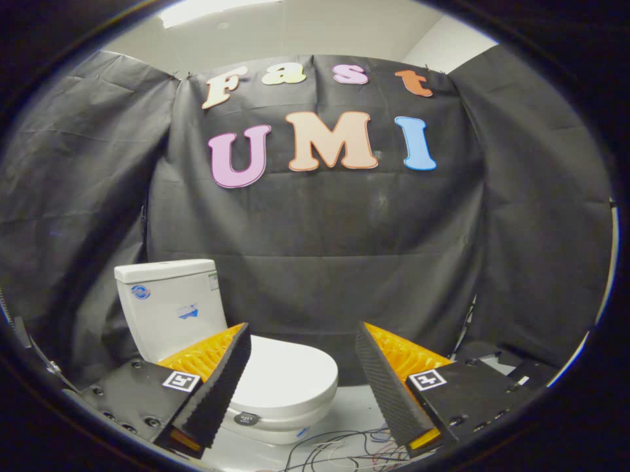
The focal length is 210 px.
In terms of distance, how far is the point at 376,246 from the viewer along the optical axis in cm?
80.9

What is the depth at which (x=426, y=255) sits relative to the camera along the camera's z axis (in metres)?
0.802

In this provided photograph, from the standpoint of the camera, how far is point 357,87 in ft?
2.428

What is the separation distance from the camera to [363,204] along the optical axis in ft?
2.563

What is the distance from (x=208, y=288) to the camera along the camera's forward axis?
674mm

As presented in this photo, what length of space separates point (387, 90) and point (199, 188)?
3.310 feet

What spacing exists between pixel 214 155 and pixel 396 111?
2.715ft

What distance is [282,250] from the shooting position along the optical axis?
819mm

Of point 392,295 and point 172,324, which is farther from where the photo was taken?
point 392,295

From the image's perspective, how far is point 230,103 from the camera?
770 mm

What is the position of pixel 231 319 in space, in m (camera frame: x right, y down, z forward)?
(-0.365, 0.417, 0.823)

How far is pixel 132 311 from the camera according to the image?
0.353m

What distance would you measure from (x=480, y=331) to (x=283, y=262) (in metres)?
1.037

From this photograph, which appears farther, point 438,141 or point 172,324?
point 438,141

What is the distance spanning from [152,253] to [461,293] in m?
1.450

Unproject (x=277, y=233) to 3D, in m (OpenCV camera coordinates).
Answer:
(-0.145, -0.014, 0.819)

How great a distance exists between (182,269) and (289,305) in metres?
0.446

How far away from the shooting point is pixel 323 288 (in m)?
0.814

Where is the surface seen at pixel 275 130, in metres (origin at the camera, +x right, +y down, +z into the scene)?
(-0.153, -0.489, 0.761)

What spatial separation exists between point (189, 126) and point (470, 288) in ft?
5.355

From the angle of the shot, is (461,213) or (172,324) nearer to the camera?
(172,324)
